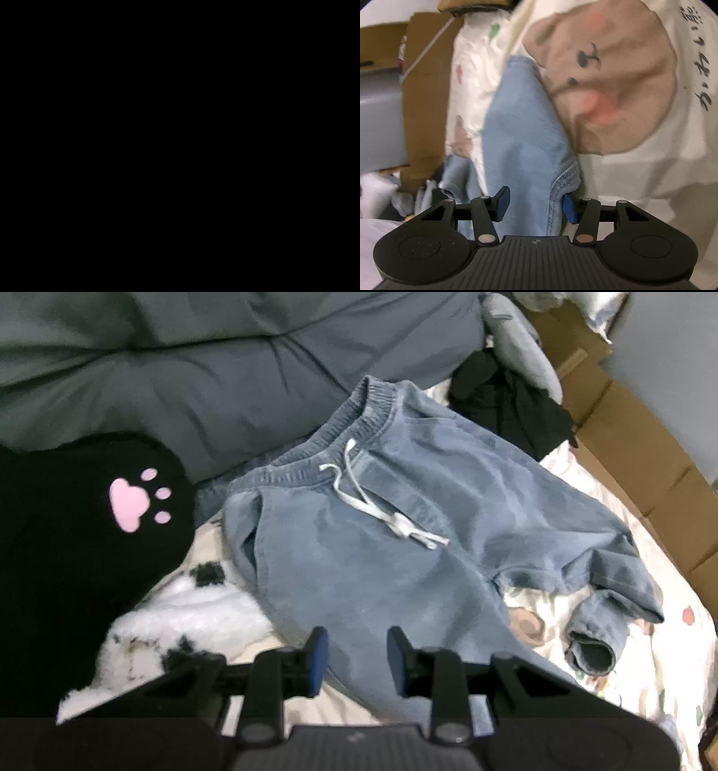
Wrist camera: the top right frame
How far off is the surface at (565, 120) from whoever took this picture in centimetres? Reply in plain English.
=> It's roughly 16.8 centimeters from the lens.
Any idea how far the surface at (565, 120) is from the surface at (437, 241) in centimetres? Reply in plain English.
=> I'd say 15.2 centimeters.
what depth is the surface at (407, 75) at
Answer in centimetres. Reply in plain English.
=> I'd say 44.5 centimeters.
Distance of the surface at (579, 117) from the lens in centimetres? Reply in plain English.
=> It's roughly 15.4 centimeters from the lens.
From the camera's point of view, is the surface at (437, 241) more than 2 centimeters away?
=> Yes
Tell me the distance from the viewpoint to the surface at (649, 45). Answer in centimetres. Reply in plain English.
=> Roughly 8.9 centimeters from the viewpoint.
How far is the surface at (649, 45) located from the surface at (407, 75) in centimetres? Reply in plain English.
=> That's roughly 73.9 centimeters.
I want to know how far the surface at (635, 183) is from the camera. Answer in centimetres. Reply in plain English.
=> About 12.1 centimeters.
